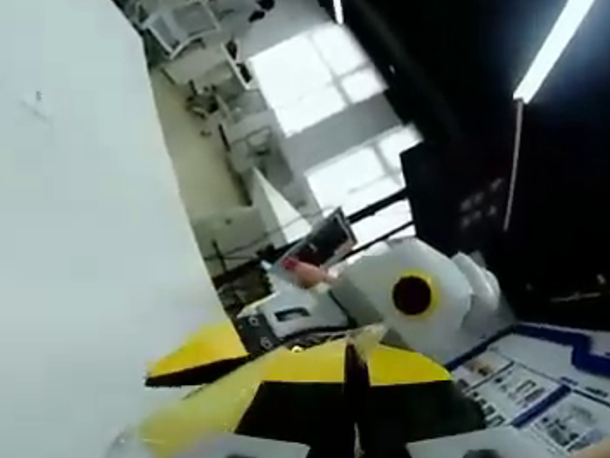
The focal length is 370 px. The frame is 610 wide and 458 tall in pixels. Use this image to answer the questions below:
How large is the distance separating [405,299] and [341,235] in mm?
866

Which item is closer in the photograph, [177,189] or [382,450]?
[382,450]

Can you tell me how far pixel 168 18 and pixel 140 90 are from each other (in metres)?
2.102

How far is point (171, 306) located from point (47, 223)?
27.8 centimetres

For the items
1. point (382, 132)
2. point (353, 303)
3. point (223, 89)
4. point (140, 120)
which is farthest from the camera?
point (382, 132)

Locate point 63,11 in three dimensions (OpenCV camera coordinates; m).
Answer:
(-0.525, -0.412, 0.535)

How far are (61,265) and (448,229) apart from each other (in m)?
0.980

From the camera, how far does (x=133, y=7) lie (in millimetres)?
2368

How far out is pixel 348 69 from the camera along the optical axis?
522.2cm

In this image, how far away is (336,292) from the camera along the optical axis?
8.63 inches

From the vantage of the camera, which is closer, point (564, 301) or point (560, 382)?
point (560, 382)

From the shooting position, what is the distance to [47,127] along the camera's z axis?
0.432 m

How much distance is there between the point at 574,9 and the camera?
1.161 metres

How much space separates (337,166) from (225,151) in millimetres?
1665

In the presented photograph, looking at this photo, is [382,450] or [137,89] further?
[137,89]

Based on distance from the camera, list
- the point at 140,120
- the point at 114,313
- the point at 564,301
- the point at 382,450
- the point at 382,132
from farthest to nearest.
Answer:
the point at 382,132
the point at 564,301
the point at 140,120
the point at 114,313
the point at 382,450

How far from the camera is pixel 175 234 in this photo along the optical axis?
764 millimetres

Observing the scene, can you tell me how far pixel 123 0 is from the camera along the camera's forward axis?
2380 mm

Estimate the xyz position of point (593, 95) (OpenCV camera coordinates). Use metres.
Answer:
(1.890, -0.818, 1.738)

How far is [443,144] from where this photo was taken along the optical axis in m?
0.780

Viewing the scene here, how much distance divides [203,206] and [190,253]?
8.861ft

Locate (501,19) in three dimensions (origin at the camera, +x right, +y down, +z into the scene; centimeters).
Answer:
(148.1, -156.7, 215.7)

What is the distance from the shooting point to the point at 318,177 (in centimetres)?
509.9
